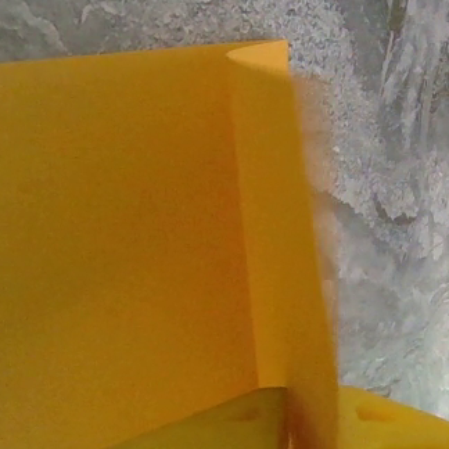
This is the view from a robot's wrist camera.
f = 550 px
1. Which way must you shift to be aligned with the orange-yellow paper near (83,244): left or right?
The orange-yellow paper near (83,244)? left.
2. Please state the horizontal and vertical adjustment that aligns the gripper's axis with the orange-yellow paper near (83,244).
Move the gripper 41 millimeters left and 23 millimeters up.
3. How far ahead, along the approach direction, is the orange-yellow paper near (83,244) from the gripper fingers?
Looks like 18 millimeters.
